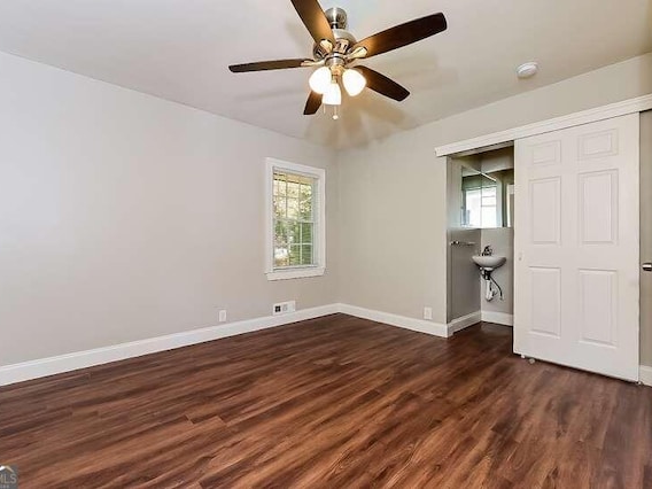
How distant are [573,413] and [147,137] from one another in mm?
4271

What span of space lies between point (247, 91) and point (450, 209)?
2.67 meters

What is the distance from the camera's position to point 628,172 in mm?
2717

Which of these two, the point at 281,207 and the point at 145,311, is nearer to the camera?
the point at 145,311

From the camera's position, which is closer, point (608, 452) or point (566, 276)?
point (608, 452)

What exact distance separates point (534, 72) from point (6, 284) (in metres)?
4.74

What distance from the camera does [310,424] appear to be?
204cm

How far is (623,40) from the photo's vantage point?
8.09 feet

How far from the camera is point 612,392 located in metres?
2.56

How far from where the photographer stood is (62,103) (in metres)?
2.72

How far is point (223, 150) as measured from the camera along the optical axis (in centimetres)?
382

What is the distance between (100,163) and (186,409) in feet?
7.69

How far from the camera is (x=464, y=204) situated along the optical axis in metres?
4.52

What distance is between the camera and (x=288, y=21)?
2165mm

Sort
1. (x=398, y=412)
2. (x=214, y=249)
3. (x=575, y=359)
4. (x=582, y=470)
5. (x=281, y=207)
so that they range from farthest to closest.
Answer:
(x=281, y=207), (x=214, y=249), (x=575, y=359), (x=398, y=412), (x=582, y=470)

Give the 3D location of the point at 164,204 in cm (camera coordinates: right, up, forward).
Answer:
(-171, 42, 334)

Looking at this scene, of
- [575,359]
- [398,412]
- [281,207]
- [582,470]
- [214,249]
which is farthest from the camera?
[281,207]

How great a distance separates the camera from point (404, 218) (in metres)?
4.32

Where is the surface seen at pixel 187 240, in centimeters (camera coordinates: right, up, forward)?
(-154, 5, 351)

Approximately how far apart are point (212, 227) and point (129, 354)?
5.07 feet

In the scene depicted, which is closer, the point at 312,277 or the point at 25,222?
the point at 25,222

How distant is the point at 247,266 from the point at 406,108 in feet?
8.66

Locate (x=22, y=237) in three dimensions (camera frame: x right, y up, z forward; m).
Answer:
(-2.49, 0.06, 2.53)
